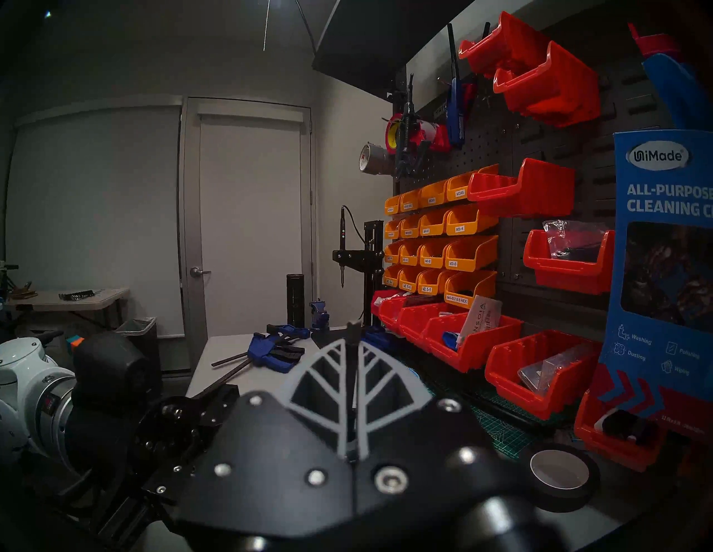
The estimated depth of the spot at x=112, y=154 from the camera is 1.8 metres.
From where the picture was taken, the spot at x=236, y=47 is about 2.0 metres away.
The distance between the lens and the spot at x=513, y=407 is 0.5 metres.
Compared with the spot at x=110, y=389, the spot at x=270, y=162 is farther from the lens by 2.2 metres.
The range from the camera to the spot at x=192, y=149 is 2.0 metres.
The camera sees the spot at x=259, y=160 at a depth of 2.3 metres.
Measured point to point, the spot at x=110, y=389 and the spot at x=192, y=149 are 2.5 metres apart.
